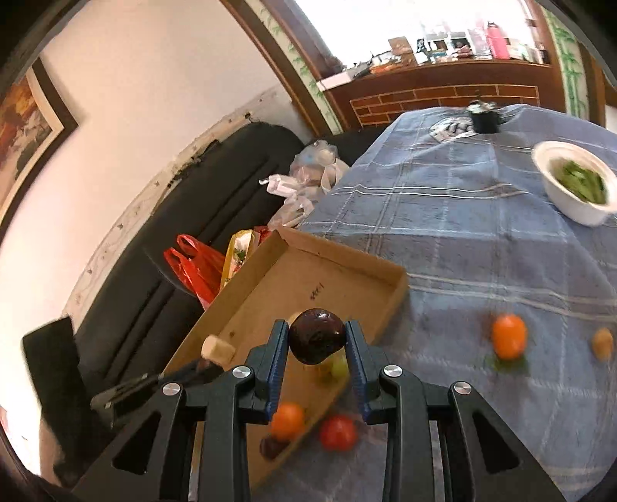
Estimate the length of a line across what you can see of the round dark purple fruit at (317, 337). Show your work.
True size ~ 2.5 cm
Endpoints: (301, 314), (329, 355)
Apparent size = sqrt((329 - 301)**2 + (355 - 314)**2) = 50 px
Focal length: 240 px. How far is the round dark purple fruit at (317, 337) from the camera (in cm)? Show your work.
Distance from the camera = focal length * true size / apparent size = 240 * 2.5 / 50 = 12.0 cm
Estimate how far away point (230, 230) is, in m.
1.039
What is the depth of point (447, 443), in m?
0.052
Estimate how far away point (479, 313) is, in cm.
17.7
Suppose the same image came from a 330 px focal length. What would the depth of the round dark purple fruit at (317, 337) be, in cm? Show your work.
Distance from the camera = focal length * true size / apparent size = 330 * 2.5 / 50 = 16.5 cm
